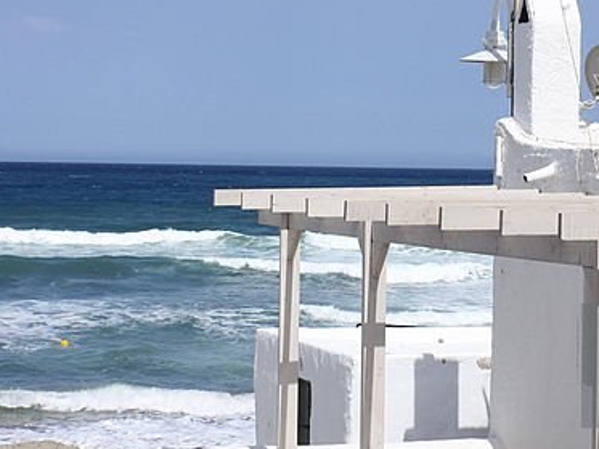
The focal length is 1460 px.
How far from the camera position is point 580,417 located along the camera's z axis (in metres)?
12.7

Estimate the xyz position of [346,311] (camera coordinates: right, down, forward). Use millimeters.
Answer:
(1262, 2350, 39393)

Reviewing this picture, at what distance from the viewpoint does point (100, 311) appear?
3924 centimetres

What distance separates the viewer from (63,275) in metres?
46.2

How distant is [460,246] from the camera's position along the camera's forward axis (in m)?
9.87

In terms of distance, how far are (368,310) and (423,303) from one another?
2976 centimetres

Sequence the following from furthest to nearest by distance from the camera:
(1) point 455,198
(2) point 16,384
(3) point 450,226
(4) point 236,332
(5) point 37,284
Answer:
(5) point 37,284, (4) point 236,332, (2) point 16,384, (1) point 455,198, (3) point 450,226

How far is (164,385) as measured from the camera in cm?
3002

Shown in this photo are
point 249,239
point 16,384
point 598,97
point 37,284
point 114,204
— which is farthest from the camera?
point 114,204

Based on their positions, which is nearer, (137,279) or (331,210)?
(331,210)

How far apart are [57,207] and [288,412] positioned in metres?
64.6

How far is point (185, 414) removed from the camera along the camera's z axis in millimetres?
26996

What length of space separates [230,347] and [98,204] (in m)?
46.0

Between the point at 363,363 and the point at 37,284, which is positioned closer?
the point at 363,363

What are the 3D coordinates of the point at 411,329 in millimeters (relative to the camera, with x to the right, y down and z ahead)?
(1326, 1239, 17209)

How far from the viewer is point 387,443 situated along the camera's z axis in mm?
14826

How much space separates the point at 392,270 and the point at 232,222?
76.0 ft

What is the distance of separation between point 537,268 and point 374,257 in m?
3.02

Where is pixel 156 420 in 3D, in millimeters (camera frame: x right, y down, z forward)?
(-2529, 3503, 26487)

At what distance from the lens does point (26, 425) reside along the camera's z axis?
85.5 feet

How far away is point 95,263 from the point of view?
48997 mm

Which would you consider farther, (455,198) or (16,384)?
(16,384)

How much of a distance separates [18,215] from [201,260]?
22960 mm
